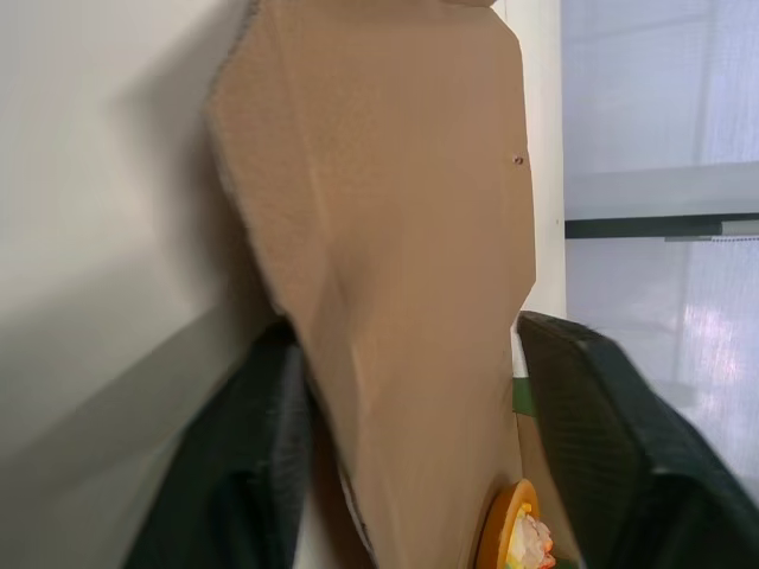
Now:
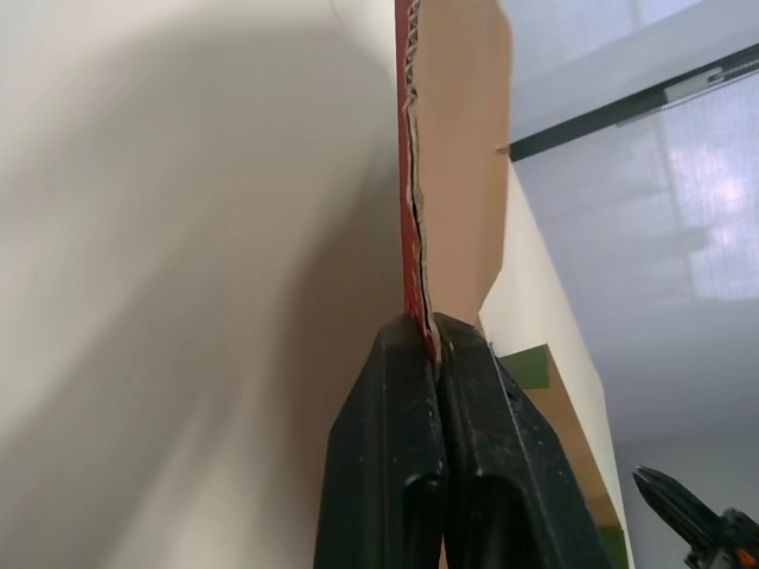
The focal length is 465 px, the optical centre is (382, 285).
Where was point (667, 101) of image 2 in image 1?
[720, 233]
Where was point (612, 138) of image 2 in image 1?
[656, 250]
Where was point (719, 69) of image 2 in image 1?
out of view
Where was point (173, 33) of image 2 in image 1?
out of view
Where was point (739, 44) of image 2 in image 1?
out of view
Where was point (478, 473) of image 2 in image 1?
on the gripper
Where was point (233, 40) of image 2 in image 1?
out of view
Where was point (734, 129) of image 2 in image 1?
out of view
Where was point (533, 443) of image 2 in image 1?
on the gripper
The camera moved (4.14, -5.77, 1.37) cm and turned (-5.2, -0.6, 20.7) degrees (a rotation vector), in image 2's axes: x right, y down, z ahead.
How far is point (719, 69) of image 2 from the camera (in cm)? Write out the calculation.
In image 1: out of view, so can't triangulate
Depth: about 76.8 cm
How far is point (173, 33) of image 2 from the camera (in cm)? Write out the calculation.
In image 1: out of view, so can't triangulate
Depth: about 15.8 cm
